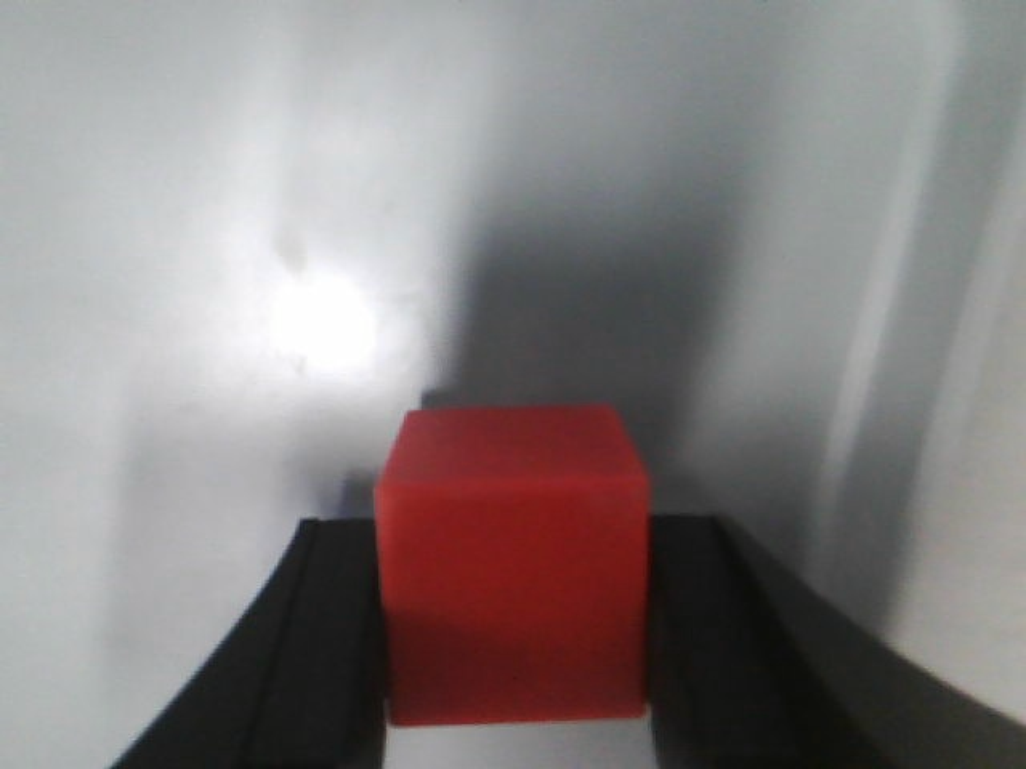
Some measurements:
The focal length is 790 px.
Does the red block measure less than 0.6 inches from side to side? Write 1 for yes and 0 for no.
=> 0
